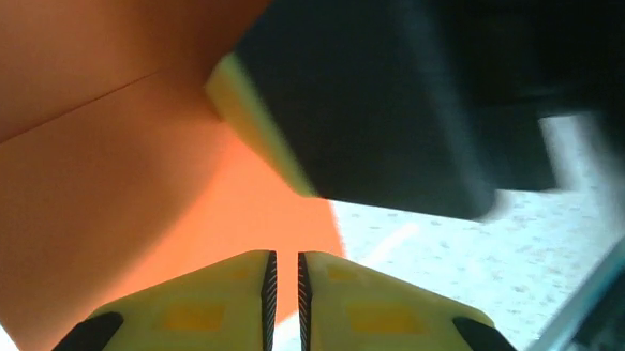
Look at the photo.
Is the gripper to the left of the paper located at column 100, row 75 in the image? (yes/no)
no
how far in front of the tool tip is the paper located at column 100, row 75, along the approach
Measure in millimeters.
Something like 26 millimeters.
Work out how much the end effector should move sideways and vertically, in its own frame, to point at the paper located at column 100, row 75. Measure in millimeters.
It's 46 millimeters left and 36 millimeters up in the gripper's frame.
